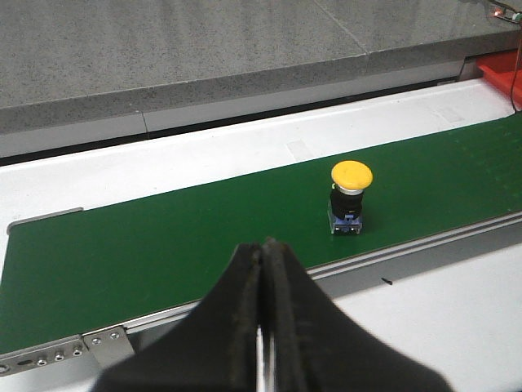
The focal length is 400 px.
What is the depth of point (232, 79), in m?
0.609
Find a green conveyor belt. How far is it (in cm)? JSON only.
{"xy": [86, 271], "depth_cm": 39.1}
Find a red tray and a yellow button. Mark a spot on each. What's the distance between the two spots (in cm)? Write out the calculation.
Red tray: at (497, 65), depth ~ 75.7 cm
Yellow button: at (351, 175), depth ~ 38.1 cm
Difference across the image ~ 41.4 cm
Depth difference = 75.7 - 38.1 = 37.6 cm
Straight-line distance = sqrt(difference across the image**2 + depth difference**2) = sqrt(41.4**2 + 37.6**2) = 55.9 cm
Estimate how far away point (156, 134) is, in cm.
65.5
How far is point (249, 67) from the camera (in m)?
0.619
